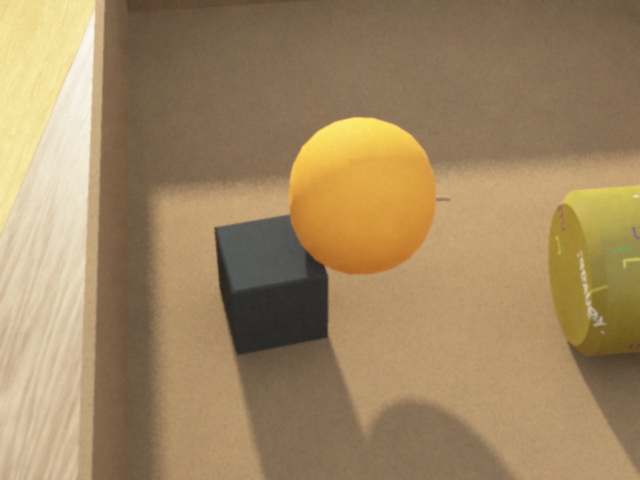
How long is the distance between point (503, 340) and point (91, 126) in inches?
9.85

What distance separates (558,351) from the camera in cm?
64.2

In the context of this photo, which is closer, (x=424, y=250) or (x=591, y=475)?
(x=591, y=475)

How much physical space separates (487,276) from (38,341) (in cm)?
25.8

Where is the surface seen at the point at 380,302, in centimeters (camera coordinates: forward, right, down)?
(66.7, 3.4, 3.6)

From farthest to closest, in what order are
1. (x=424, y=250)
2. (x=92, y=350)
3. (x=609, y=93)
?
(x=609, y=93) > (x=424, y=250) > (x=92, y=350)

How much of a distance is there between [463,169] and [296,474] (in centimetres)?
25.2

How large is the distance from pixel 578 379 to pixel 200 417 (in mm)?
202

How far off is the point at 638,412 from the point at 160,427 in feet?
0.816

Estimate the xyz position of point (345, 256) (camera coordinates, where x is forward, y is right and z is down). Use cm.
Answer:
(58.7, 1.3, 0.8)

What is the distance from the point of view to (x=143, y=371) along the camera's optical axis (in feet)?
2.072

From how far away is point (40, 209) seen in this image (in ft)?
2.382

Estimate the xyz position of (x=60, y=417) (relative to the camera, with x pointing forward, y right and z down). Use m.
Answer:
(0.614, -0.136, 0.093)

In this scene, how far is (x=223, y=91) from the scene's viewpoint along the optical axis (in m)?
0.806

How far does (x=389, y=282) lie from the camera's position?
0.678m

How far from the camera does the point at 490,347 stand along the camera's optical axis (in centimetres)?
64.4

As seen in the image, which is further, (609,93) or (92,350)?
(609,93)

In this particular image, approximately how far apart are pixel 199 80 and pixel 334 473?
1.100 ft

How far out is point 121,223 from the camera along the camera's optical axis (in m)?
0.670

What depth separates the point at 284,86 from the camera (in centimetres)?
81.0

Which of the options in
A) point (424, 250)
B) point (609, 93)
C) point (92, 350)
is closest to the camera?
point (92, 350)

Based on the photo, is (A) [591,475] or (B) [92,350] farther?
(A) [591,475]

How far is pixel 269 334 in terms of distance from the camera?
633 millimetres
